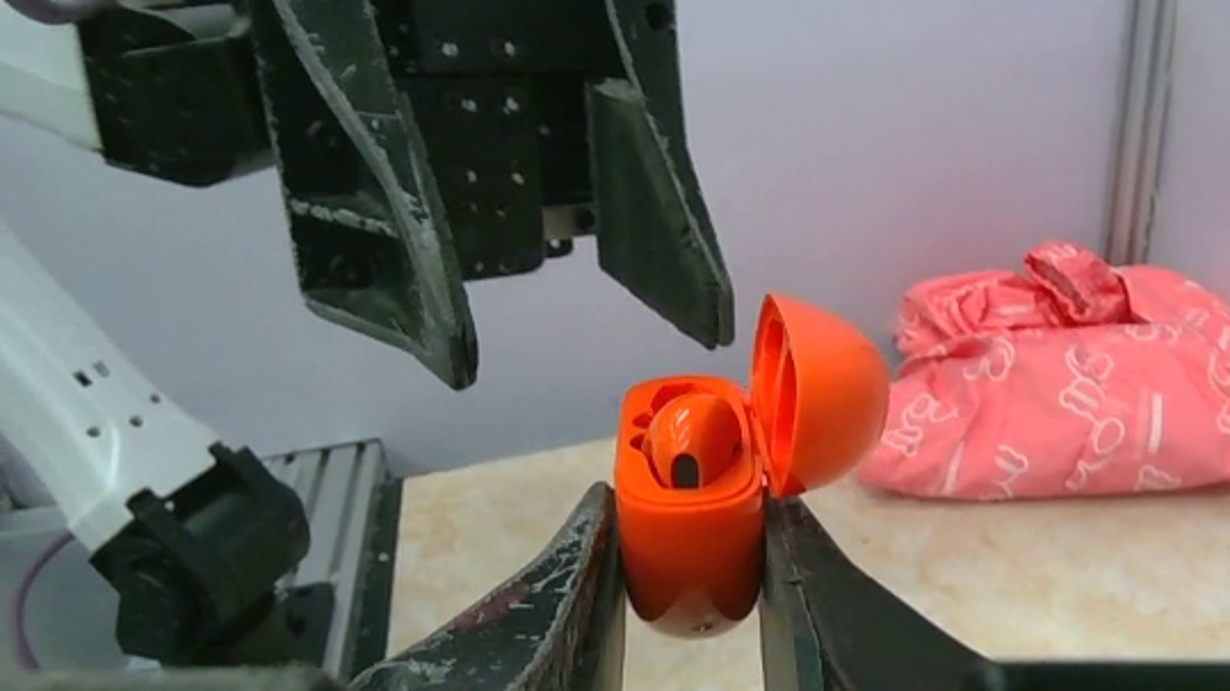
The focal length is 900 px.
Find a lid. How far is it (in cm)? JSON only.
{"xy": [818, 377], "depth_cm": 11.6}
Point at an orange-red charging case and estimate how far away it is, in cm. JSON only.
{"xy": [708, 445], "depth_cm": 12.2}
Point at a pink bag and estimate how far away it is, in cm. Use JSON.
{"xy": [1078, 377], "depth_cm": 62.4}
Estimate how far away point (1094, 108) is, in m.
0.832
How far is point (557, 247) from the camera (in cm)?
24.6
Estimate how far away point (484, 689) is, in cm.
7.0
